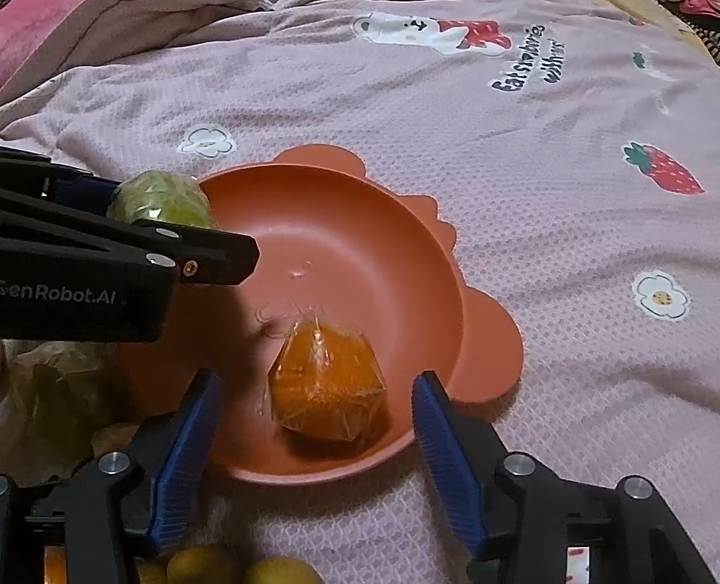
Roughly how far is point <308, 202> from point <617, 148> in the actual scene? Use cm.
23.3

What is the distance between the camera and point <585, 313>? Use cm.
17.4

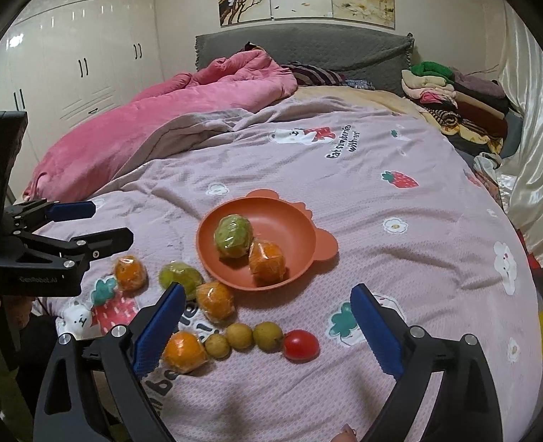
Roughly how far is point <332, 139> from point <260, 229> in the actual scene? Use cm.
34.4

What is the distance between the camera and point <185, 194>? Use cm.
32.2

